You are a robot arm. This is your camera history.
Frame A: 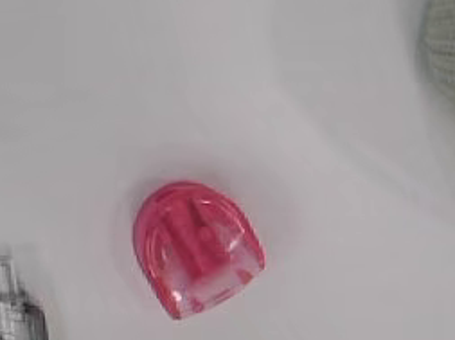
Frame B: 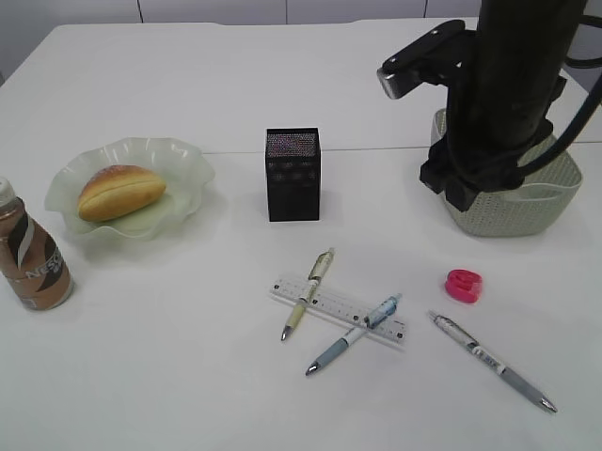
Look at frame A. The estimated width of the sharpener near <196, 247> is 3.7 centimeters.
